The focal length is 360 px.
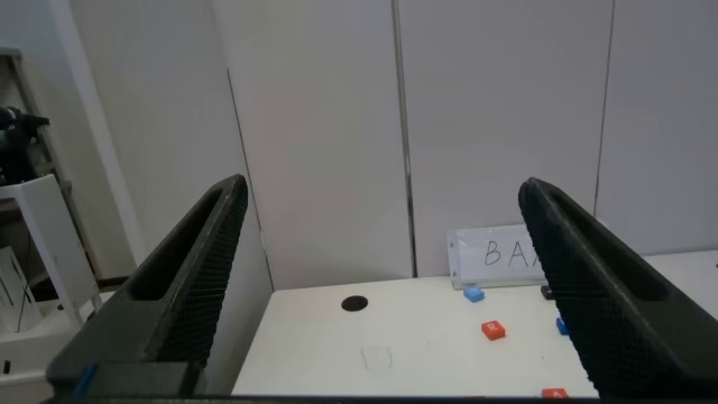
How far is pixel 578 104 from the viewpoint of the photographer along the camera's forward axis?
0.73 metres

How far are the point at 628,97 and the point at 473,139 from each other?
0.32 meters

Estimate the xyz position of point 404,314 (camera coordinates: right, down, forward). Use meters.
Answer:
(0.106, 0.233, 0.740)

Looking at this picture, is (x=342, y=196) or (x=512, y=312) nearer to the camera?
(x=512, y=312)

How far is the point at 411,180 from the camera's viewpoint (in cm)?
79.2

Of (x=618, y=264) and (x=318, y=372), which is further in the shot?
(x=318, y=372)

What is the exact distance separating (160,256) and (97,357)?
0.091 ft

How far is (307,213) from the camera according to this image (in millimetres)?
845

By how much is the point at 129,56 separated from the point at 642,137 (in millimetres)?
970

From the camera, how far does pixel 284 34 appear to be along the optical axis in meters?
0.71

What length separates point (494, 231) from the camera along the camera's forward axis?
80.9 cm

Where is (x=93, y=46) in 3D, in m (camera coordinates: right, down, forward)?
(-0.352, -0.210, 0.487)

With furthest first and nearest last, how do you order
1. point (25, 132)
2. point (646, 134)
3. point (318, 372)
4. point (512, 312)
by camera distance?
point (25, 132) → point (646, 134) → point (512, 312) → point (318, 372)

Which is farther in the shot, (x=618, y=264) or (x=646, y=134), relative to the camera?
(x=646, y=134)

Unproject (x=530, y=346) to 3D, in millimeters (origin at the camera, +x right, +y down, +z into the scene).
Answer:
(304, 249, 616)

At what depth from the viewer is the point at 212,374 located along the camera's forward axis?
706mm

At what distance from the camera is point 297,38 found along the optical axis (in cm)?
71.5

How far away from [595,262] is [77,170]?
2.87 meters

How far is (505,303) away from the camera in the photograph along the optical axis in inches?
28.83

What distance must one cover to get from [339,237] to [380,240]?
0.10 m

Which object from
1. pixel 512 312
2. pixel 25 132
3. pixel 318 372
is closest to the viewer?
pixel 318 372

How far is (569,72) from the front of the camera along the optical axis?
0.71 m

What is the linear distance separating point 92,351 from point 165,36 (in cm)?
67.0
